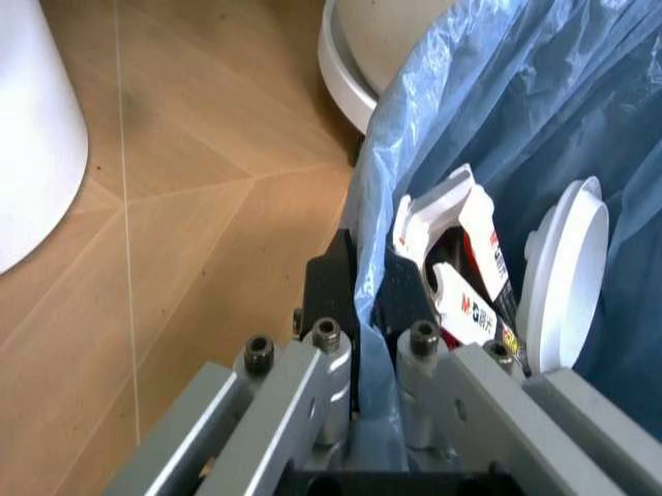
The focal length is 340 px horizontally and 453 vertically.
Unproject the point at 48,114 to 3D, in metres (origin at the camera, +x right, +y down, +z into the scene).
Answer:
(-0.336, -0.122, 0.400)

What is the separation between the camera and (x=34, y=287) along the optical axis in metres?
0.425

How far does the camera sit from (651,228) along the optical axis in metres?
0.182

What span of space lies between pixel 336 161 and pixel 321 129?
0.204ft

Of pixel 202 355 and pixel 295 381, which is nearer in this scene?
pixel 295 381

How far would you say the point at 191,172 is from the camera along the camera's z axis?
1.768ft

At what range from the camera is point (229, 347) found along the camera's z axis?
44.4 centimetres

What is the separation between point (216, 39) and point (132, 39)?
0.152 m

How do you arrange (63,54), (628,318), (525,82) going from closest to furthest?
(525,82) < (628,318) < (63,54)

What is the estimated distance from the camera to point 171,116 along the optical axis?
0.574 m

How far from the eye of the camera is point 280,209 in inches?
21.52

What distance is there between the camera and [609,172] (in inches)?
7.25

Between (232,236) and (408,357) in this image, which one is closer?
(408,357)

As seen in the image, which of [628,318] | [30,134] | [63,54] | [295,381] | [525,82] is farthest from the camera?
[63,54]

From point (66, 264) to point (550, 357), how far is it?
0.538m

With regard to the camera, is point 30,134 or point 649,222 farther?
point 30,134

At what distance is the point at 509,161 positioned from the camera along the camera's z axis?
190 mm

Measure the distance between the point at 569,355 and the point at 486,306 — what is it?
0.063 meters

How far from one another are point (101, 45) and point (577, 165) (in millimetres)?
732

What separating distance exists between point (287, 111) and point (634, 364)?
568 millimetres

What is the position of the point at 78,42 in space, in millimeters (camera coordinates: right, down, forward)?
(-447, -277, 594)

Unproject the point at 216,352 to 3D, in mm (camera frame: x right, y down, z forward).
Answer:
(-145, 102, 438)

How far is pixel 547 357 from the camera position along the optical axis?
168 mm
